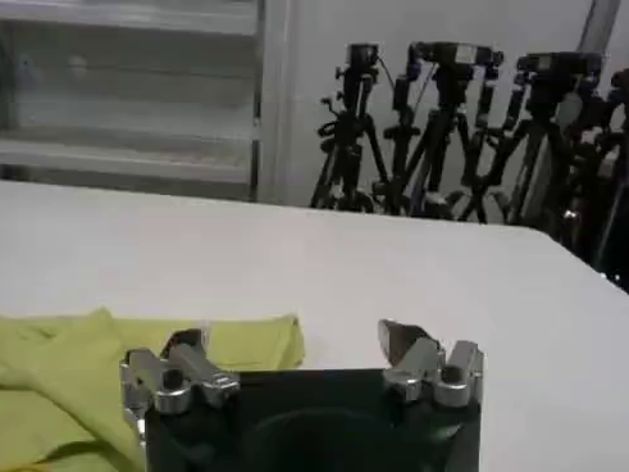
Prompt: How much distance separates the camera from the spot at pixel x=12, y=261?
A) 76 centimetres
B) 42 centimetres
Response: B

Prompt: How much distance separates the camera from the spot at pixel x=513, y=67?
A) 34 centimetres
B) 155 centimetres
C) 72 centimetres
D) 334 centimetres
Response: B

Prompt: How much distance separates the camera from the spot at pixel x=441, y=199?
A) 257 centimetres
B) 131 centimetres
C) 67 centimetres
Response: B

Prompt: Which is further into the scene, the spot at pixel x=153, y=73 or the spot at pixel x=27, y=317?
A) the spot at pixel x=27, y=317
B) the spot at pixel x=153, y=73
Response: B

Prompt: How far off is the spot at pixel x=600, y=246 from whoever took this picture?
A) 196 centimetres
B) 76 centimetres
C) 122 centimetres
Response: C

Prompt: depth of the spot at pixel x=144, y=110
A) 64 centimetres
B) 140 centimetres
Response: B

Prompt: What's the 3D distance the spot at pixel x=513, y=67 to the spot at pixel x=600, y=246?
A) 72 centimetres
B) 25 centimetres
C) 42 centimetres
Response: A

